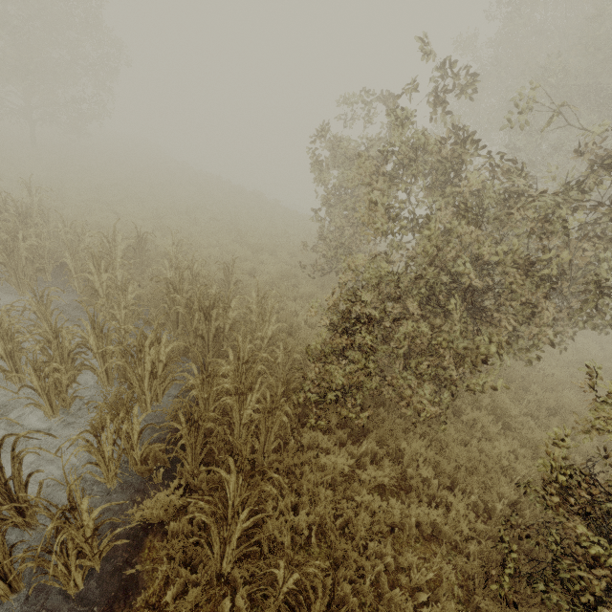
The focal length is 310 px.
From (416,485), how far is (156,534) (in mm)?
3784

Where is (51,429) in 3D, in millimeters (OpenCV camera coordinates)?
(-4122, 2003, 4949)

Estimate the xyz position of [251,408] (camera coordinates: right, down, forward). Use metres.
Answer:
(-0.85, 1.59, 4.72)

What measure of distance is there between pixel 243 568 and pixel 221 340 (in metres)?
4.12

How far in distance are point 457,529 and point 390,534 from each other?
3.08 ft

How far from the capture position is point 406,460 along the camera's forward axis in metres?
5.30

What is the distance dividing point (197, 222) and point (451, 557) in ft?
47.7

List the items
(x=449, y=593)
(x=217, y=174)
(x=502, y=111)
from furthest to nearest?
(x=217, y=174) → (x=502, y=111) → (x=449, y=593)

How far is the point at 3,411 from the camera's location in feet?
16.6

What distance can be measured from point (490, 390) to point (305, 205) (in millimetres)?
23577

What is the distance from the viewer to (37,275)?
318 inches

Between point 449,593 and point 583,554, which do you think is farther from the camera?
point 449,593

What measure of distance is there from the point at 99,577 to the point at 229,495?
6.02 ft

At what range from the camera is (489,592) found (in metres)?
3.73

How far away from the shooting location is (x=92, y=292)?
7672mm

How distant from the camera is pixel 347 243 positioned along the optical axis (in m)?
8.88

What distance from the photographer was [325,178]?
27.4 feet

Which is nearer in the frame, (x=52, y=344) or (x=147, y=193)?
(x=52, y=344)

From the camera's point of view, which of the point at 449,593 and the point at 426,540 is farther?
the point at 426,540

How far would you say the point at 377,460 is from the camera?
18.0 ft

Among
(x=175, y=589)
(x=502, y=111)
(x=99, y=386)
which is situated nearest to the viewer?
(x=175, y=589)

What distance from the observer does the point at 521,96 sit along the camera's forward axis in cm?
487
